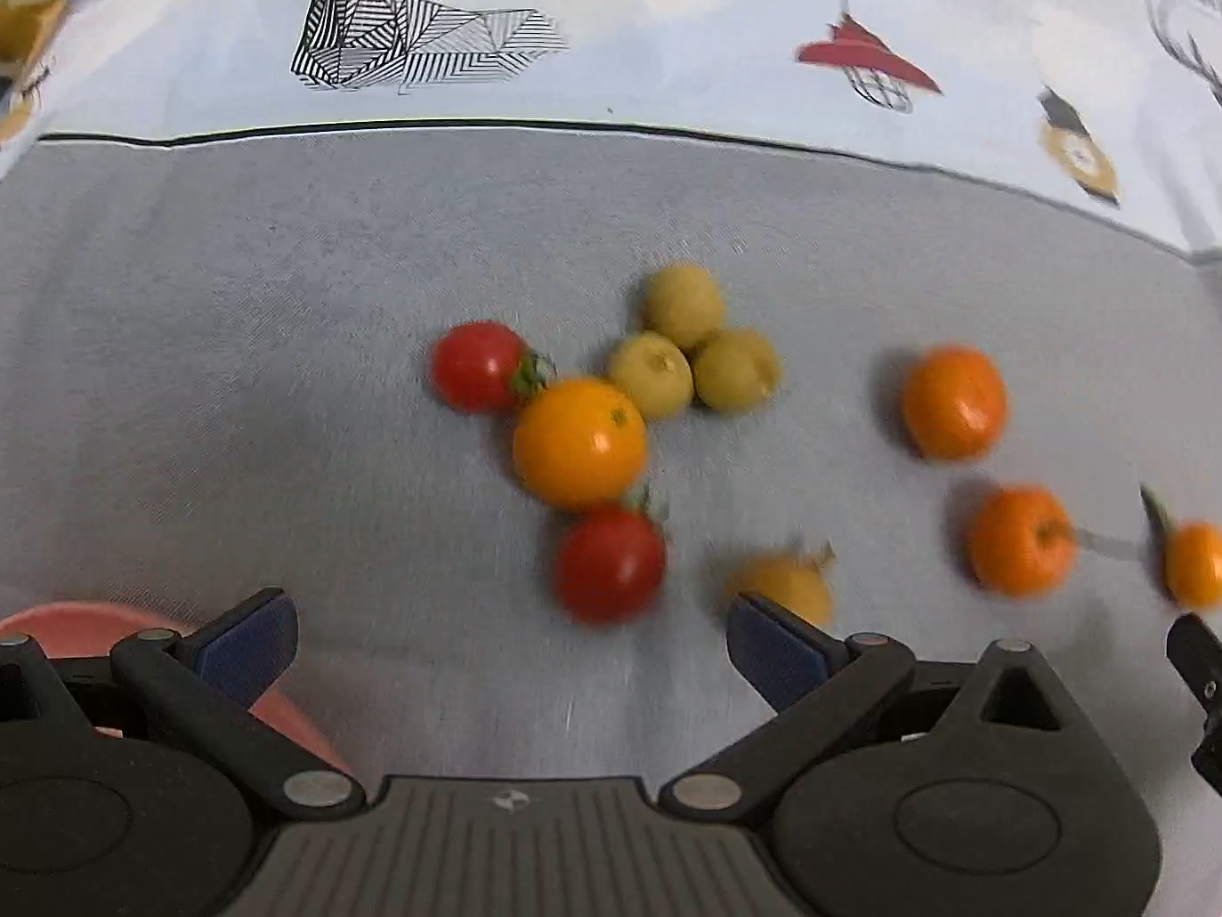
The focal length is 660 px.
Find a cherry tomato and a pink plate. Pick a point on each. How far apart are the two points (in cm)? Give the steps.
Cherry tomato: at (611, 565), depth ~ 16.9 cm
Pink plate: at (67, 629), depth ~ 16.2 cm
Gap across the image ~ 16.4 cm
Depth gap = 16.9 - 16.2 = 0.7 cm
Total distance = sqrt(gap across the image**2 + depth gap**2) = sqrt(16.4**2 + 0.7**2) = 16.4 cm
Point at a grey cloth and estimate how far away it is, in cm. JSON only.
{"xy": [160, 389], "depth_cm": 21.0}
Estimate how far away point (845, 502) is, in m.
0.191
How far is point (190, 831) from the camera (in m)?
0.049
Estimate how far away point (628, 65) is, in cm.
24.9
